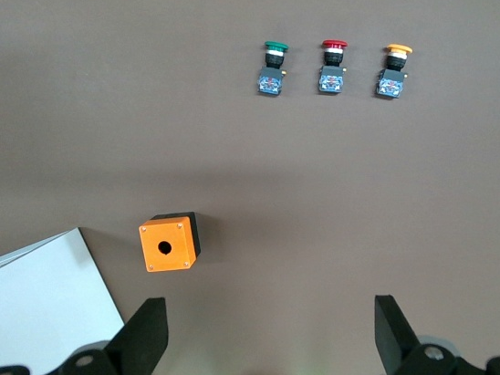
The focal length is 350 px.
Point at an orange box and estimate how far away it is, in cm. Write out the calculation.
Location: (169, 236)
Opposite edges: (142, 245), (198, 238)
Span in pixels = sqrt((198 - 142)**2 + (245 - 238)**2) = 56 px
Real span ~ 8.9 cm
Depth = focal length * real span / span in pixels = 350 * 8.9 / 56 = 55.6 cm
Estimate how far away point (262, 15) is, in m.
0.557
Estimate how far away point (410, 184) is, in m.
0.598
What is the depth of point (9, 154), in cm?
60.4
